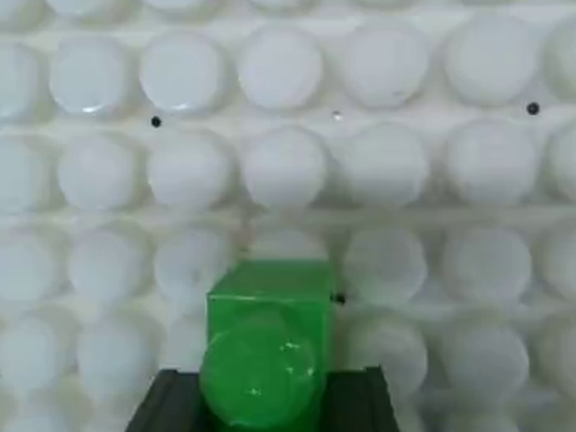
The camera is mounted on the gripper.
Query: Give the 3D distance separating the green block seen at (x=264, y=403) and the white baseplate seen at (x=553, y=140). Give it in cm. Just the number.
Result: 11.8
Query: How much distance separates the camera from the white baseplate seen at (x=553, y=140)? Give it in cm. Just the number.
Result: 17.8
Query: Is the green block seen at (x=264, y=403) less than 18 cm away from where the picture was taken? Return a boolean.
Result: true
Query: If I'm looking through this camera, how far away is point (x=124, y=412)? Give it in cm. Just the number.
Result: 21.5
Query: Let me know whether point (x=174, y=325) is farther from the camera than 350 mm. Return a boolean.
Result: false
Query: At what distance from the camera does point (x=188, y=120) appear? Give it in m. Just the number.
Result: 0.200
